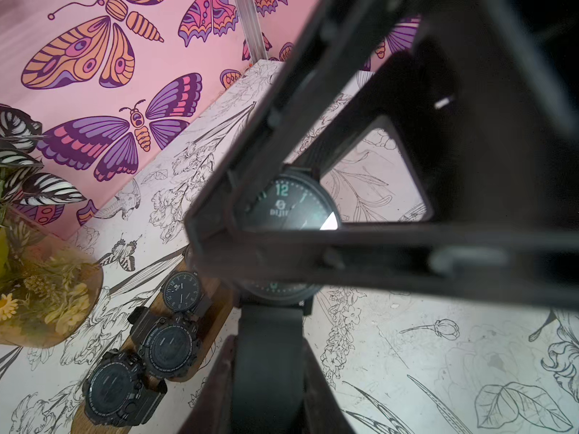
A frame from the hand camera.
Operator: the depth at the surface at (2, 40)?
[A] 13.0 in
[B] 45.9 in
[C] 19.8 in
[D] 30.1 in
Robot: A
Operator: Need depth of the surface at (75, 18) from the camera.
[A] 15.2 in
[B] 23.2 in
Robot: A
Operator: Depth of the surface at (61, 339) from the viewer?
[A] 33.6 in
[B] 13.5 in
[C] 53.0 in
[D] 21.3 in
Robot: B
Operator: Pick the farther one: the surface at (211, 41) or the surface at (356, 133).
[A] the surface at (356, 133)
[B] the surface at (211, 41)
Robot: B
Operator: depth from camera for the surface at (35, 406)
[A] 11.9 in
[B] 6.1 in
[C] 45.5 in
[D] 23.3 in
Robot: A
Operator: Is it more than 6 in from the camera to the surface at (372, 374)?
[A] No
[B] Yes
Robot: B
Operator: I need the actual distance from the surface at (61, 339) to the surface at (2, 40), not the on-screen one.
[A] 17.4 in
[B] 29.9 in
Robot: A
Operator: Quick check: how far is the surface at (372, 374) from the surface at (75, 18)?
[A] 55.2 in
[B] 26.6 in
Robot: B
